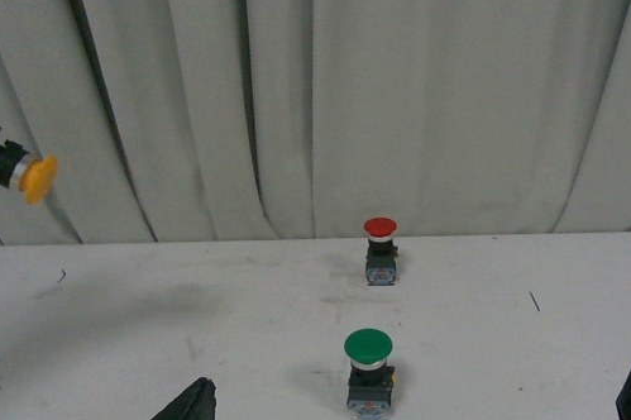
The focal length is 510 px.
Q: From the camera, which is not to the right of the other, the green button seen at <367, 345> or the yellow cap seen at <38, 177>?
A: The yellow cap
Q: If the green button seen at <367, 345>'s image x-coordinate (increasing rightward) were mistakenly reported using the yellow cap seen at <38, 177>'s, would the value be too large or too small?
A: Too small
